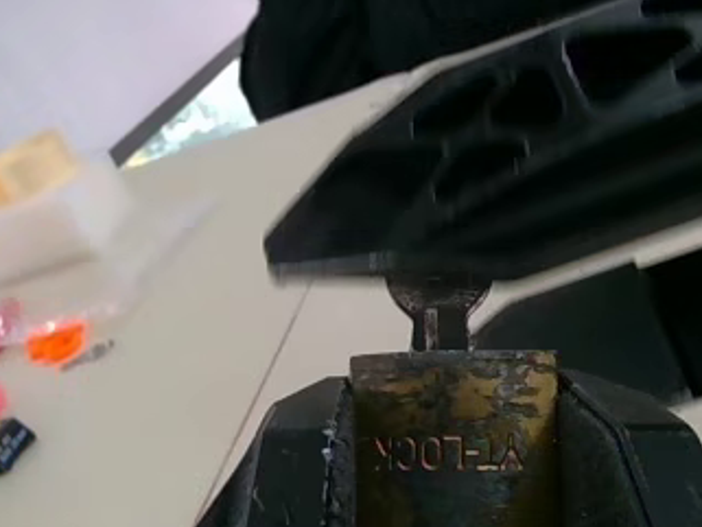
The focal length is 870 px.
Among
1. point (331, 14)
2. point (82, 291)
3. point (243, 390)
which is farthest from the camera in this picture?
point (331, 14)

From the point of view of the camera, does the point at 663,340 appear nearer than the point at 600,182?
No

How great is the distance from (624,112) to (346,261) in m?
0.034

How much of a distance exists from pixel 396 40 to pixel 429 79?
33.38 inches

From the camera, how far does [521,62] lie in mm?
91

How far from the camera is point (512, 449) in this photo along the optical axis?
9.0 centimetres

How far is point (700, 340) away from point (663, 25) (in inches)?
2.36

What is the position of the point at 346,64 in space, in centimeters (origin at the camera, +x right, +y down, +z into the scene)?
(-0.5, -20.8, 92.4)

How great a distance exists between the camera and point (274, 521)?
6.7 cm

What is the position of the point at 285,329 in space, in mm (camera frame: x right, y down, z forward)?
(-32, 32, 417)

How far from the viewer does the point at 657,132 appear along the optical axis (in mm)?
86

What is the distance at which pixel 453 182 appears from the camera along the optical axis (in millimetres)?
94

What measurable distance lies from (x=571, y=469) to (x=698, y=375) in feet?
0.177

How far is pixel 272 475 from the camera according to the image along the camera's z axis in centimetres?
7.2

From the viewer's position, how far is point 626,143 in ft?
0.285

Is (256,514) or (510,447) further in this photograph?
(510,447)

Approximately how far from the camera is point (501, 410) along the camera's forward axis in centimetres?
9.0

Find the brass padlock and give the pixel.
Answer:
[453,455]
